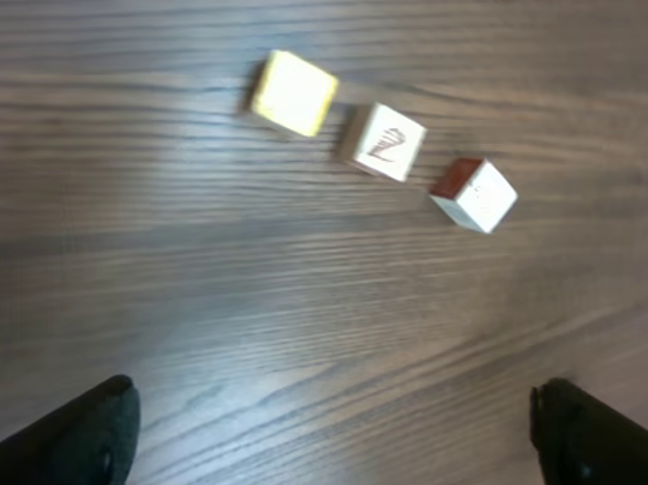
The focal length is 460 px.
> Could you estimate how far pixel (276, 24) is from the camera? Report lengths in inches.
Looks like 8.9 inches.
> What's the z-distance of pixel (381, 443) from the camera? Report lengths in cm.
It's 30.8 centimeters away.
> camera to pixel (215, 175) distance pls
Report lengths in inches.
Pixel (215, 175) sits about 9.1 inches away.
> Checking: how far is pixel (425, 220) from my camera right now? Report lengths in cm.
About 28.0 centimeters.
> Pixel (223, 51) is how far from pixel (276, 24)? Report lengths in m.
Roughly 0.030 meters.
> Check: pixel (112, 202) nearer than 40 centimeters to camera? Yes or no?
Yes
